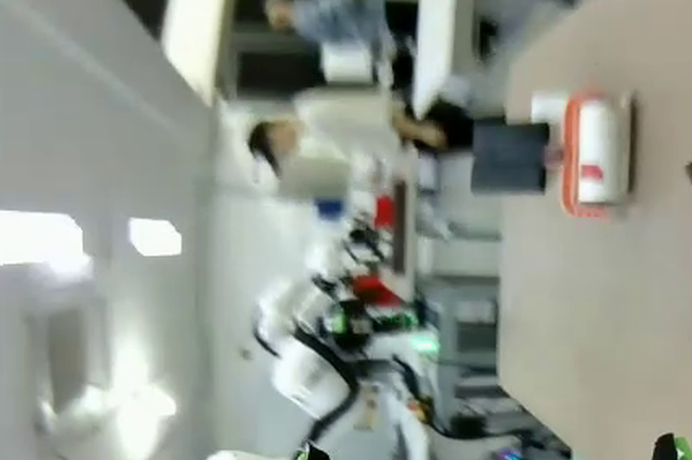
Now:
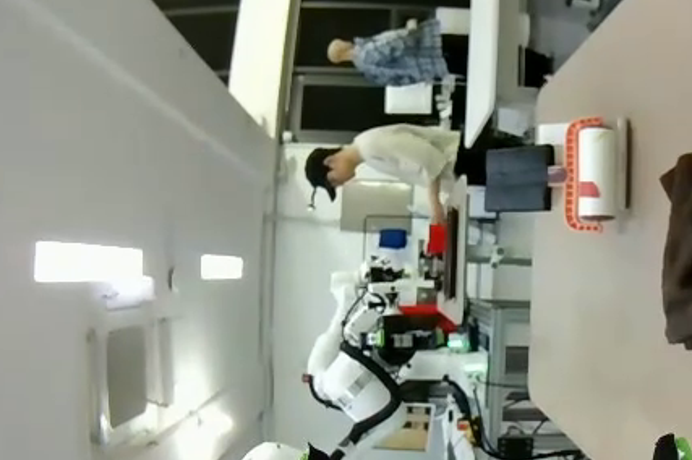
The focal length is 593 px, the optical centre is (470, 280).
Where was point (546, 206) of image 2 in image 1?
[540, 188]
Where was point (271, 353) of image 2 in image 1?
[210, 328]
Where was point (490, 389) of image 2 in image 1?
[441, 368]
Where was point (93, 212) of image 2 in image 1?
[28, 190]
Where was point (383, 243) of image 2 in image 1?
[320, 214]
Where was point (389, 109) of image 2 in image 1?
[329, 75]
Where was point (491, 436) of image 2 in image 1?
[443, 416]
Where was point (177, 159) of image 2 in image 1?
[113, 131]
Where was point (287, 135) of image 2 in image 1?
[223, 102]
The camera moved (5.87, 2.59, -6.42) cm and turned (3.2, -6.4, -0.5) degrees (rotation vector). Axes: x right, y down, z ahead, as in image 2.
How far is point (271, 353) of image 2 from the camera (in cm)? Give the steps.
Match in image 1: (210, 328)
Lens distortion: too large to triangulate
Estimated depth ≈ 521.1 cm
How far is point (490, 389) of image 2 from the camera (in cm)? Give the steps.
Match in image 1: (441, 368)
Lens distortion: small
With the camera's turn undone = (441, 368) rotated by (-3.2, 6.4, 0.5) degrees = (506, 402)
Shift in x = 506 − 490 = 16 px
Pixels from centre = 506 − 470 = 36 px
Depth = (focal length × move right − pixels from centre × move ahead) ÷ shift = (593 × 5.87 − 36 × (-6.42)) ÷ 16 = (3480.91 − (-231.12)) ÷ 16 = 3712.03 ÷ 16 = 232.0 cm
